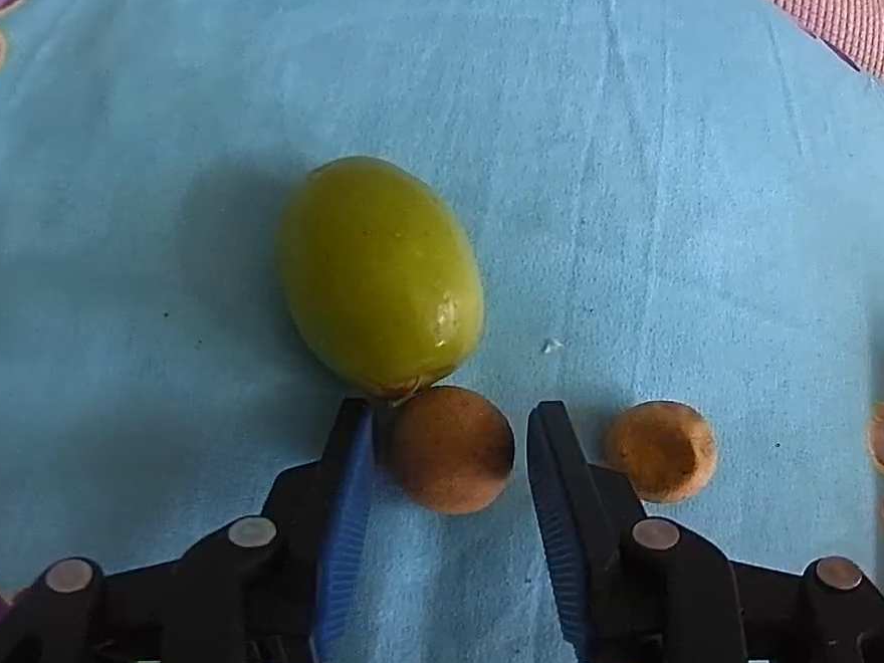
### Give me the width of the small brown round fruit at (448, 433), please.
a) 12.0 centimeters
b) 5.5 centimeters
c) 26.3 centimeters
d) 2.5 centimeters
d

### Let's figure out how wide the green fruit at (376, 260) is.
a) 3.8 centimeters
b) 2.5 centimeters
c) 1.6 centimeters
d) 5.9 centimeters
a

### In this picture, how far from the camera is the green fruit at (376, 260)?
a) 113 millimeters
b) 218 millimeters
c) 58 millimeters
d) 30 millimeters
a

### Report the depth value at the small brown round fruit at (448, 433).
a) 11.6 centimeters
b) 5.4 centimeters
a

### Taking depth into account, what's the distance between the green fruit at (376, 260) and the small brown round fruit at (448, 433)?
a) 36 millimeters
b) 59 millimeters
a

